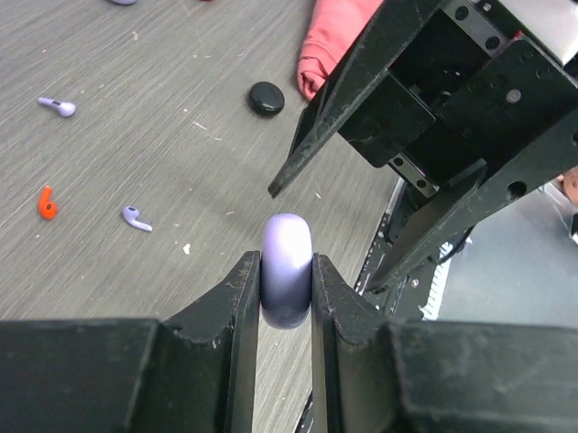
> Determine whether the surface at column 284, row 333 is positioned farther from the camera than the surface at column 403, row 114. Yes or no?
Yes
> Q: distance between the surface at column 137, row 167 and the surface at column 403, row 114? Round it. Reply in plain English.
The distance separating the surface at column 137, row 167 and the surface at column 403, row 114 is roughly 29 centimeters.
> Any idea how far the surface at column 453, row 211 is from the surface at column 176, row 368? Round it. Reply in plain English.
The estimated distance from the surface at column 176, row 368 to the surface at column 453, row 211 is 15 centimeters.
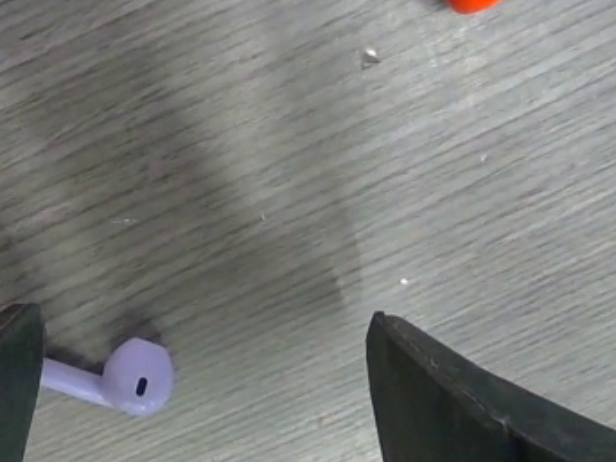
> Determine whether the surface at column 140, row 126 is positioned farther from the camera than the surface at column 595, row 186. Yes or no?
No
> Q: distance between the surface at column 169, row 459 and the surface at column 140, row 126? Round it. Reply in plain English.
The distance separating the surface at column 169, row 459 and the surface at column 140, row 126 is roughly 8 centimeters.
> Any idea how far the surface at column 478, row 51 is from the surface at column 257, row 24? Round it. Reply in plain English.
The estimated distance from the surface at column 257, row 24 to the surface at column 478, row 51 is 5 centimeters.
